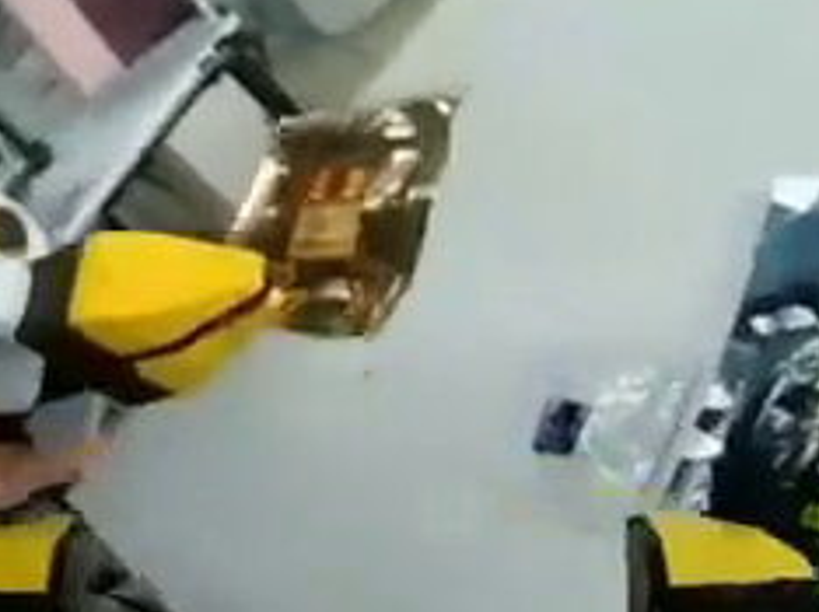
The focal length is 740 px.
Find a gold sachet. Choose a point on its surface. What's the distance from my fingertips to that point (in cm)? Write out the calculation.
Where the fingertips would meet: pixel (415, 508), depth ≈ 12.8 cm
Gold sachet: pixel (337, 211), depth ≈ 17.0 cm
Ahead = object depth - fingertip depth = 17.0 - 12.8 = 4.2 cm
Right of the fingertips ≈ -1.5 cm
Down from the fingertips ≈ -5.4 cm
Distance = sqrt(ahead^2 + right^2 + down^2) = sqrt(4.2^2 + (-1.5)^2 + (-5.4)^2) = 7.0 cm
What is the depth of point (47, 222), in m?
0.635
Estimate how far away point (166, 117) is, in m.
0.606
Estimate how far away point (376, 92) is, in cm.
69.3
